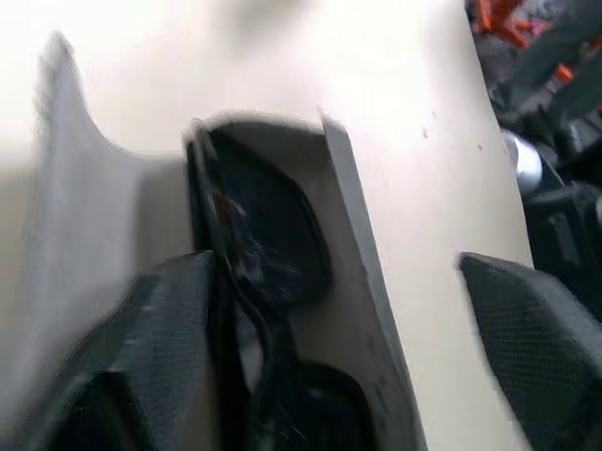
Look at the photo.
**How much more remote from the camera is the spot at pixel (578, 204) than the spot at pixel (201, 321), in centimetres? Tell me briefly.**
Just about 22.3 cm.

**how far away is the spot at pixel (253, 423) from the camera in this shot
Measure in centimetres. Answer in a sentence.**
It's 8.3 cm away.

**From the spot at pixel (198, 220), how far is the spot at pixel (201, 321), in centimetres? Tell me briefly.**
About 3.3 cm apart.

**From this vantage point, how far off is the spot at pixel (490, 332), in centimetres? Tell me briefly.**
8.6 cm, roughly.

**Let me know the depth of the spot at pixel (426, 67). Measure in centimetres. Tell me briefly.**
22.5 cm, roughly.

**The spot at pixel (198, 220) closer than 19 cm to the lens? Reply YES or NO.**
YES

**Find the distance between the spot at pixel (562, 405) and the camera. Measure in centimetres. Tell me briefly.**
About 6.3 cm from the camera.

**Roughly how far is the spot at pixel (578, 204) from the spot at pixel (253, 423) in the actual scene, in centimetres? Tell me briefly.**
About 34.1 cm, straight-line.

